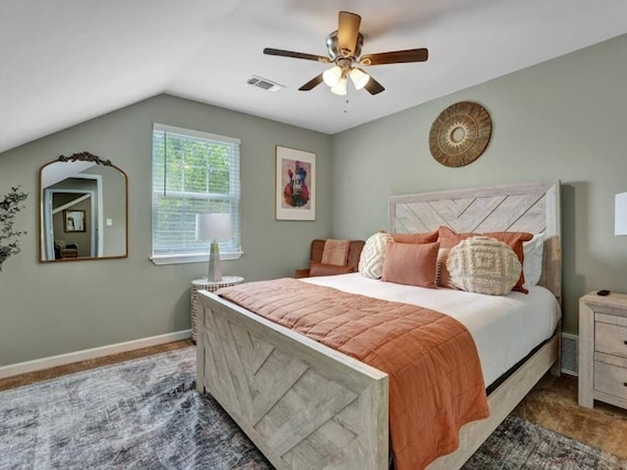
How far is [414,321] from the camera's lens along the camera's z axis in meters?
1.47

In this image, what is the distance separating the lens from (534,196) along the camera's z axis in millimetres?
2613

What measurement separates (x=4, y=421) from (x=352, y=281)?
8.16 feet

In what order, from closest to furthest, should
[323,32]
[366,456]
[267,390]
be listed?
[366,456] < [267,390] < [323,32]

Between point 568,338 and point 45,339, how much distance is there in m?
4.36

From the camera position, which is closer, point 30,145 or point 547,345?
point 547,345

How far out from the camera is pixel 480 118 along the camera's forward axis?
300 centimetres

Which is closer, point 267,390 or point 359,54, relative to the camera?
point 267,390

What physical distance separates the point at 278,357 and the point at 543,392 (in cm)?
209

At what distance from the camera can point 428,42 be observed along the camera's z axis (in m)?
2.33

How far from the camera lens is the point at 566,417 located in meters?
1.93

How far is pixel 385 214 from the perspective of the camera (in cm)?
397

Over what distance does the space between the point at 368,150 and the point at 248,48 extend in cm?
213

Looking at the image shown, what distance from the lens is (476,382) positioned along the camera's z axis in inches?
54.3

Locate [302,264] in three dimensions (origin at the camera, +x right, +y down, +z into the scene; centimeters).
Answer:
(-15, 41, 443)

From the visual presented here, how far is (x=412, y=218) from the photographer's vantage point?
353 cm

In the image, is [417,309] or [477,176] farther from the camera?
[477,176]

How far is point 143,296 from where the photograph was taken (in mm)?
3244

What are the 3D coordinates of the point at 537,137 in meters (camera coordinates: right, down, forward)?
(1.94, -0.85, 2.68)

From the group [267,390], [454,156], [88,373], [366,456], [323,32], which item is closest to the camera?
[366,456]

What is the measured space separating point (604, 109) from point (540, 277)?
1.37 metres

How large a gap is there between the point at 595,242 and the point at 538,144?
92 centimetres

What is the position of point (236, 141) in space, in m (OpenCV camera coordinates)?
(-0.90, -1.10, 3.77)
